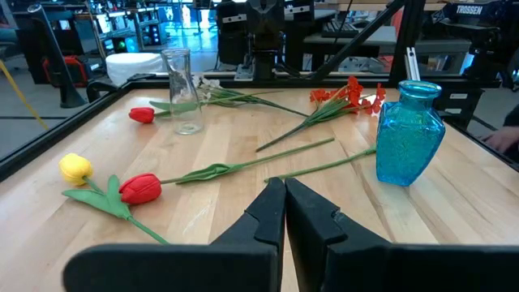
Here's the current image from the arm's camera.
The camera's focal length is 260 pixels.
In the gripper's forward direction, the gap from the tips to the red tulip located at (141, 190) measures 17.8 centimetres.
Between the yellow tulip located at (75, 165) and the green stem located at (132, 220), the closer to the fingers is the green stem.
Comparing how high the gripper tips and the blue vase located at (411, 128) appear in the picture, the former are lower.
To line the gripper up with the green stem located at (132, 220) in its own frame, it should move 15.3 centimetres left and 11.7 centimetres down.
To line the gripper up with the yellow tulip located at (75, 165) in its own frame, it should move 25.7 centimetres left and 8.3 centimetres down.
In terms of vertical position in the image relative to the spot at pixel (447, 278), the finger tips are further up.
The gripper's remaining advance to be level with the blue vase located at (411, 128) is 20.2 centimetres.
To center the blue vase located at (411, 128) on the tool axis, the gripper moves 16.6 centimetres right and 2.8 centimetres down.
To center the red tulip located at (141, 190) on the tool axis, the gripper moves 15.4 centimetres left and 9.7 centimetres down.
